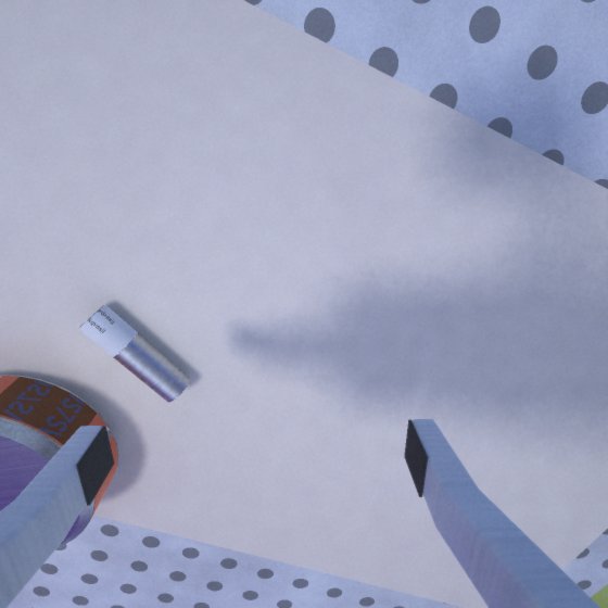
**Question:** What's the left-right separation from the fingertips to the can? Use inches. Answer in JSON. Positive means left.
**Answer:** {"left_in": 3.7}

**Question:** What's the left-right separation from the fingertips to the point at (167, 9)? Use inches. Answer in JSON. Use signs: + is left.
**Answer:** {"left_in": 1.2}

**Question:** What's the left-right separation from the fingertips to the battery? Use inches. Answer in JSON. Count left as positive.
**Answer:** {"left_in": 2.3}

